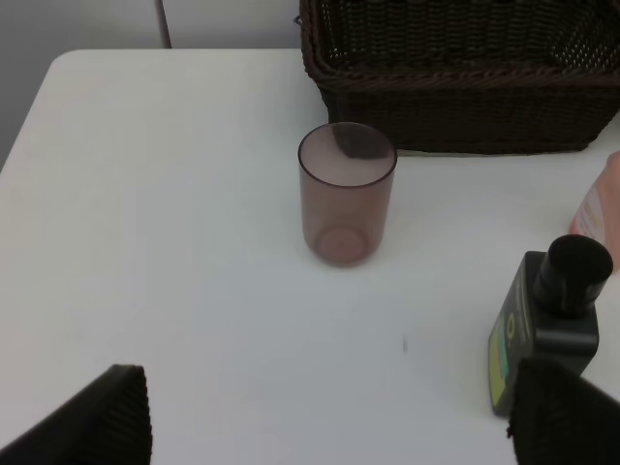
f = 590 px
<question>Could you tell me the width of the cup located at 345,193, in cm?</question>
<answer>Best guess: 6.3cm.</answer>
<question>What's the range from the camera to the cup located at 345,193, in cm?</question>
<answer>Around 39.5cm.</answer>
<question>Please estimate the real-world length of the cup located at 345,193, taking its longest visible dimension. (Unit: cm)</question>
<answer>I'd put the cup located at 345,193 at 11.1cm.</answer>
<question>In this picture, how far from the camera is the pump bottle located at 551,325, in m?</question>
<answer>Looks like 0.310m.</answer>
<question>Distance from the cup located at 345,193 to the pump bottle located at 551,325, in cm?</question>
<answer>approx 15.4cm</answer>
